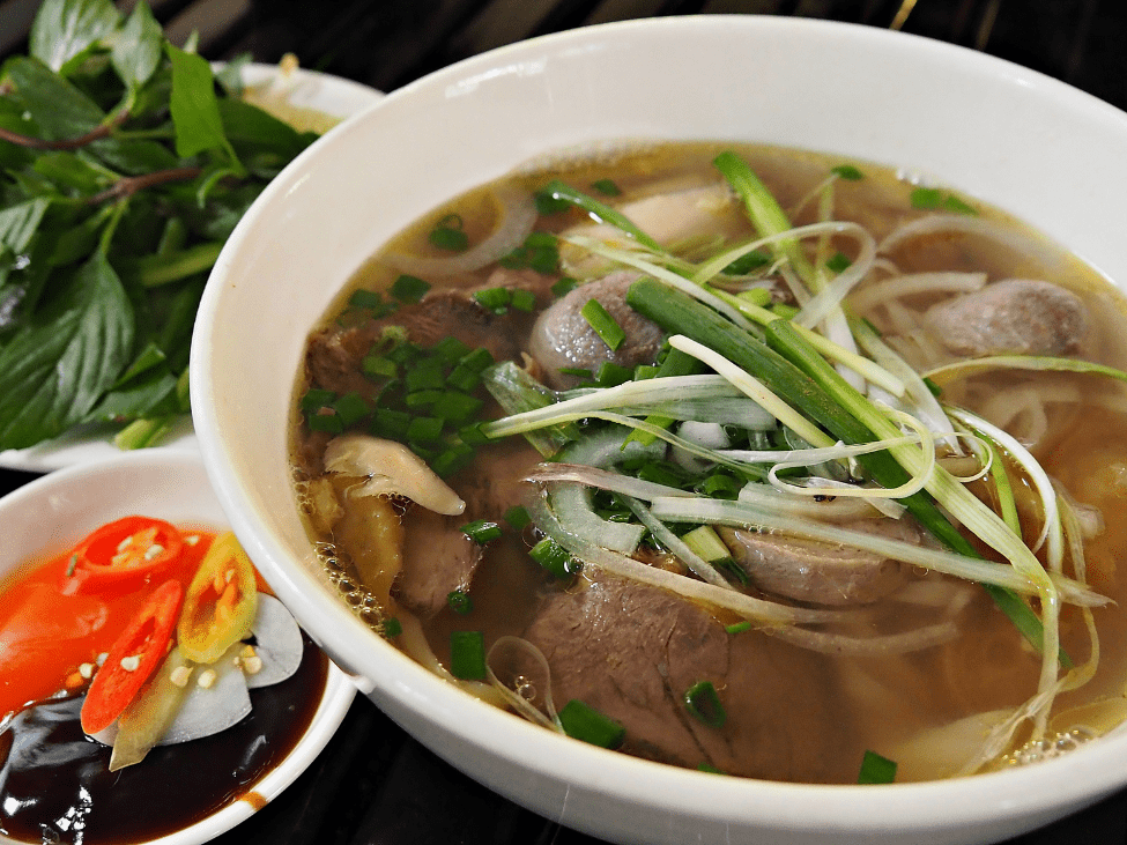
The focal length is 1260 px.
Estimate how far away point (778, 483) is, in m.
0.21
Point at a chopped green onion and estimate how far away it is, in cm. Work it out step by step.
Position in the image: (595, 210)
Edges: (546, 185), (660, 246)
Span in pixels = √((660 - 546)² + (246 - 185)²) = 129 px
True span ≈ 2.8 cm
Depth = focal length × true span / span in pixels = 1260 × 2.8 / 129 = 27.3 cm
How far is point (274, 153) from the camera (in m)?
0.33
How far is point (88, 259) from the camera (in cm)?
31.4
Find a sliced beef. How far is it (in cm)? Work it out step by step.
Position in the image: (675, 657)
Edges: (536, 617), (835, 745)
Span in pixels = √((835 - 536)² + (745 - 617)²) = 325 px
True span ≈ 5.2 cm
Depth = focal length × true span / span in pixels = 1260 × 5.2 / 325 = 20.2 cm
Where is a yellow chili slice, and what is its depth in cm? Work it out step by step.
Position in the image: (217, 602)
Edges: (199, 662), (237, 540)
Span in pixels = √((237 - 199)² + (662 - 540)²) = 128 px
True span ≈ 2.5 cm
Depth = focal length × true span / span in pixels = 1260 × 2.5 / 128 = 24.6 cm
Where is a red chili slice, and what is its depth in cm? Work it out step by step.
Position in the image: (132, 658)
Edges: (86, 732), (179, 583)
Span in pixels = √((179 - 86)² + (732 - 583)²) = 176 px
True span ≈ 3.2 cm
Depth = focal length × true span / span in pixels = 1260 × 3.2 / 176 = 22.9 cm
